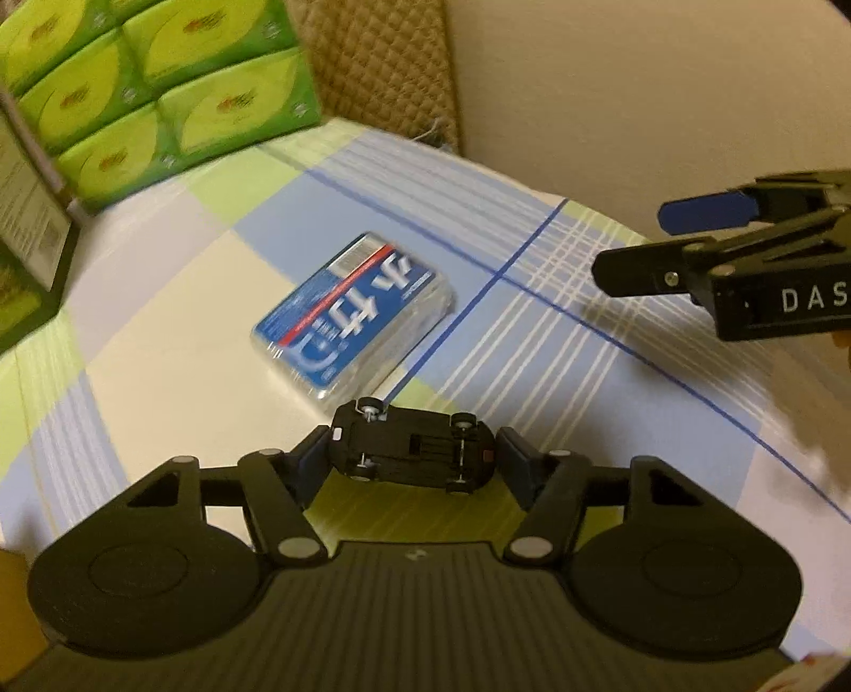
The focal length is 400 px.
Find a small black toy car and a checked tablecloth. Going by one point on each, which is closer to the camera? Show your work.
Small black toy car: pixel (419, 458), depth ≈ 13.8 cm
Checked tablecloth: pixel (531, 329), depth ≈ 19.3 cm
Compare the depths: 13.8 < 19.3
Closer to the camera: small black toy car
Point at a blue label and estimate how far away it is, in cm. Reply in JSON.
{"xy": [350, 314], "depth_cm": 16.7}
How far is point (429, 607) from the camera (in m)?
0.048
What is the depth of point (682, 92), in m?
0.440
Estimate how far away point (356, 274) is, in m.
0.178
